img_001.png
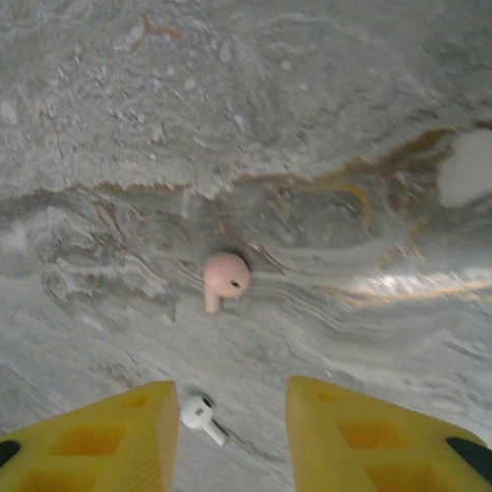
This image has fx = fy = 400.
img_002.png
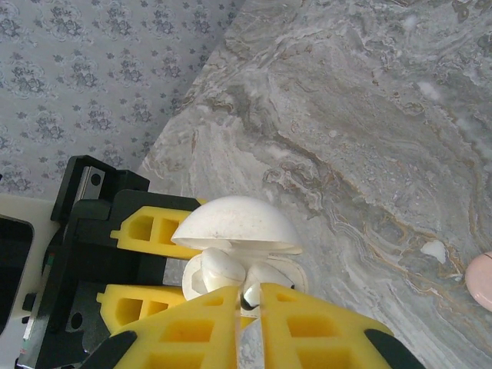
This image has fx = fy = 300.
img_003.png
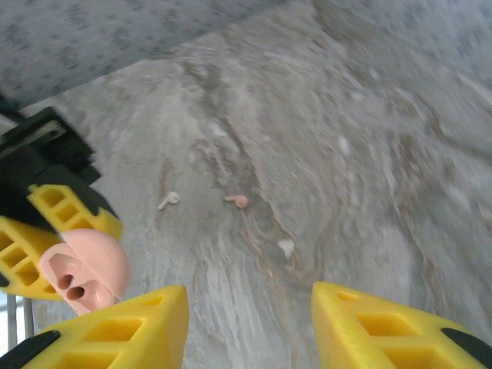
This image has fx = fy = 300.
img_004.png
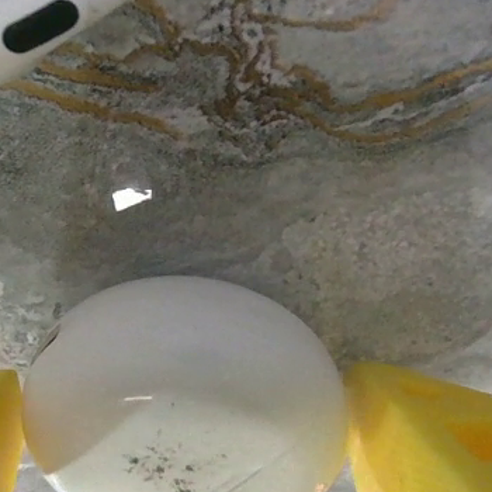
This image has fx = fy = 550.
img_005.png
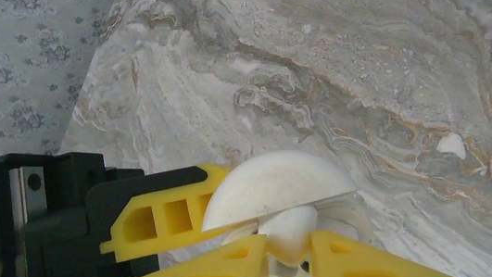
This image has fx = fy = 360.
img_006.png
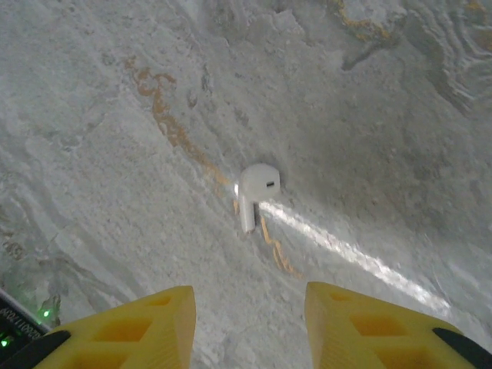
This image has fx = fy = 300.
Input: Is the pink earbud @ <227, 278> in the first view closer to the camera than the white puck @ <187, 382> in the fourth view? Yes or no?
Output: No
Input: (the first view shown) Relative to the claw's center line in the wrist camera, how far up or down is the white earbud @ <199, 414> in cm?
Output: Down 8.9 centimetres
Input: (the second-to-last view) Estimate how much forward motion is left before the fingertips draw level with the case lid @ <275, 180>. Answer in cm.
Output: Approx. 1.4 centimetres
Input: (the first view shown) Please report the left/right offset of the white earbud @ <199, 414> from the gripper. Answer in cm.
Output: Left 1.5 centimetres
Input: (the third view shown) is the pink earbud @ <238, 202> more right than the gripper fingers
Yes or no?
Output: No
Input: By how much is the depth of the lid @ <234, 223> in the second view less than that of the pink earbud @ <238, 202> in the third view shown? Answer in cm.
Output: 30.0 centimetres
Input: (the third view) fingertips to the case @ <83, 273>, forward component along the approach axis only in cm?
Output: Approx. 5.8 centimetres
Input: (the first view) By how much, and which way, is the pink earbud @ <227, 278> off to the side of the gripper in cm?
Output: Left 0.1 centimetres
